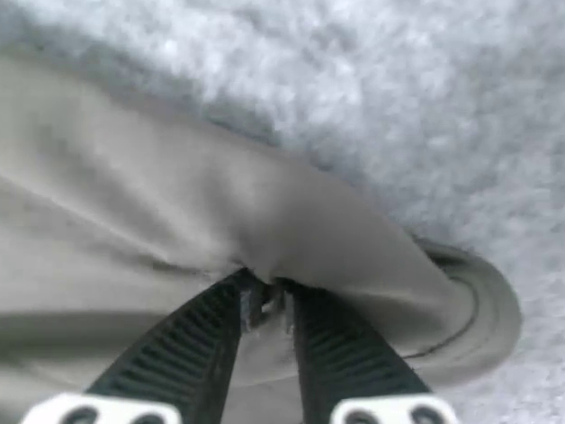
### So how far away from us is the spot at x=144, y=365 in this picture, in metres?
Approximately 0.087 metres.

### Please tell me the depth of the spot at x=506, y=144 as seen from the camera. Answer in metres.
Approximately 0.089 metres.

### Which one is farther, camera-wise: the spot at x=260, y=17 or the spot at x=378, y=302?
The spot at x=378, y=302.

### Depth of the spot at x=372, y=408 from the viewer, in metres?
Approximately 0.074 metres.

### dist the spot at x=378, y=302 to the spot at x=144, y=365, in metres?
Approximately 0.060 metres.

